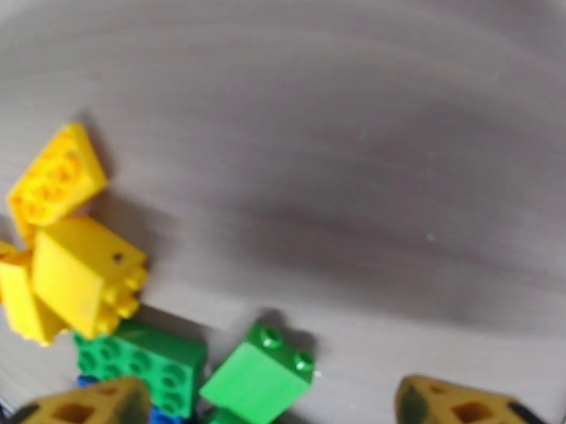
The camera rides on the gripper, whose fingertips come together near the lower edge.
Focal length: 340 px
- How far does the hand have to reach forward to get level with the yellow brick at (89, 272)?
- Around 2.9 centimeters.
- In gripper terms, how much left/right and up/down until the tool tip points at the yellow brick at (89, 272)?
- Left: 6.8 centimeters; up: 2.4 centimeters.
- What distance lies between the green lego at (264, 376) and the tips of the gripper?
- Around 3.0 centimeters.
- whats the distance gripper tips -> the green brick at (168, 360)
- Around 5.7 centimeters.
